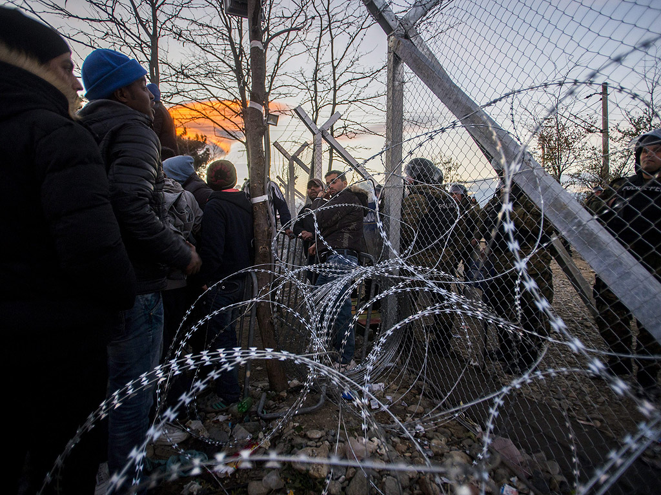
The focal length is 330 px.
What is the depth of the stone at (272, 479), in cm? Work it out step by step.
Opposite edges: (269, 471), (278, 489)
Physical span ≈ 12.9 cm
Span in pixels = √((278 - 269)² + (489 - 471)²) = 20 px
Distance = focal length × physical span / span in pixels = 330 × 12.9 / 20 = 212.8 cm
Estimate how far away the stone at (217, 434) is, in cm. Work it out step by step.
Opposite edges: (208, 432), (229, 432)
Physical span ≈ 17.1 cm
Span in pixels = 229 - 208 = 21 px
Distance = focal length × physical span / span in pixels = 330 × 17.1 / 21 = 268.7 cm
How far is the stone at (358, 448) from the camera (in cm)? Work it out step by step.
Opposite edges: (357, 437), (357, 460)
Physical span ≈ 17.0 cm
Span in pixels = 460 - 437 = 23 px
Distance = focal length × physical span / span in pixels = 330 × 17.0 / 23 = 243.9 cm
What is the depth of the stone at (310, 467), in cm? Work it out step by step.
Opposite edges: (291, 464), (328, 465)
Physical span ≈ 25.2 cm
Span in pixels = √((328 - 291)² + (465 - 464)²) = 37 px
Distance = focal length × physical span / span in pixels = 330 × 25.2 / 37 = 224.8 cm
